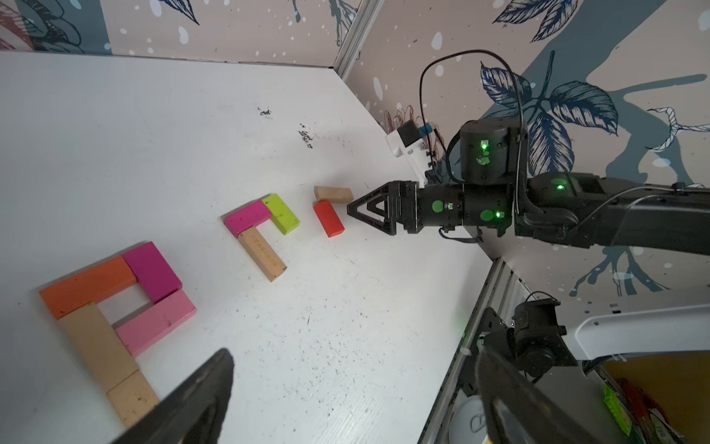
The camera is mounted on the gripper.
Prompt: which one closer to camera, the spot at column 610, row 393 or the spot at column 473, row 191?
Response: the spot at column 473, row 191

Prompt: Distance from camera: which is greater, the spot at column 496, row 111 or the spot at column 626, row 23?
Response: the spot at column 496, row 111

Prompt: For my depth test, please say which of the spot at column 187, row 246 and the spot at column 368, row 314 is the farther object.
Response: the spot at column 368, row 314

